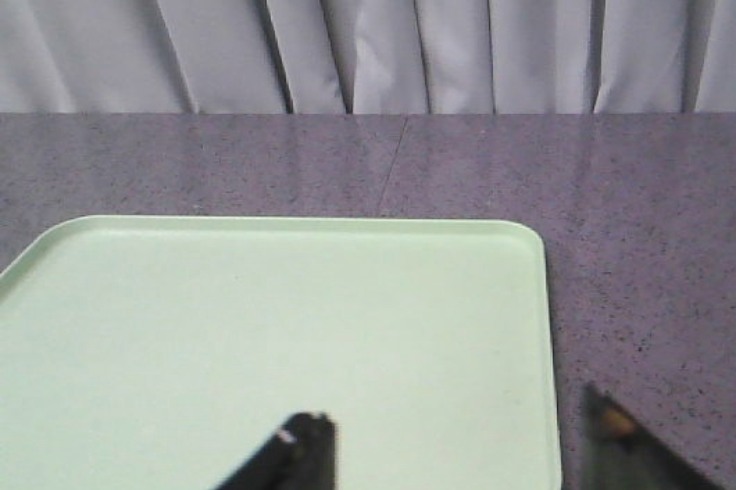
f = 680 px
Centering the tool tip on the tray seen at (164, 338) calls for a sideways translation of 7.0 inches left.
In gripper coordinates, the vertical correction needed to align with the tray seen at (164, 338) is 4.7 inches down.
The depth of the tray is 17.0 inches.
